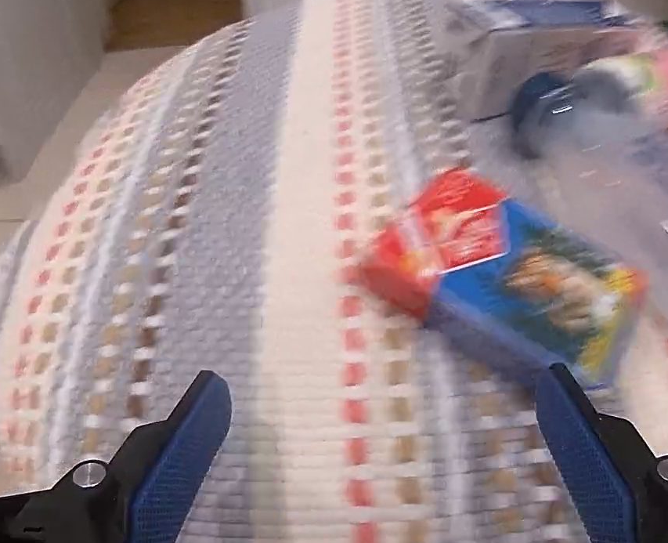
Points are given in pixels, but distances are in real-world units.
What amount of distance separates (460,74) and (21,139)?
1.696 meters

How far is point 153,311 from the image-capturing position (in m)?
0.166

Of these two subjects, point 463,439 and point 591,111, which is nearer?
point 463,439

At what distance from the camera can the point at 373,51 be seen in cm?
28.4

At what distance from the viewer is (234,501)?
0.413 feet

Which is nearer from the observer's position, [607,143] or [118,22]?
[607,143]

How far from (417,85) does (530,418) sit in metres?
0.197

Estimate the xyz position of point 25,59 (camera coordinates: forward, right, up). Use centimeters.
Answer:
(130.5, -110.3, 71.2)

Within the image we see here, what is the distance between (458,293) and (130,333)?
0.115 m

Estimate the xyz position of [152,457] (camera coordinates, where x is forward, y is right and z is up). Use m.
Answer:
(0.080, -0.034, -0.034)

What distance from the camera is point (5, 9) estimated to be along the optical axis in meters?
1.096

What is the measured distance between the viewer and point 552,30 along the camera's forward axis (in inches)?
8.34

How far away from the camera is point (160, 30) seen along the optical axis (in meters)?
2.188

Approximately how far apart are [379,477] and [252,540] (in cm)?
4.1

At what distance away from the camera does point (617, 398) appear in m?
0.144

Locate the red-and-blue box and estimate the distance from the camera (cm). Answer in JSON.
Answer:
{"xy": [503, 272], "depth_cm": 15.6}

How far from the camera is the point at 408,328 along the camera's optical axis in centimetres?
16.3

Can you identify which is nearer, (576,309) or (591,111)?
(576,309)
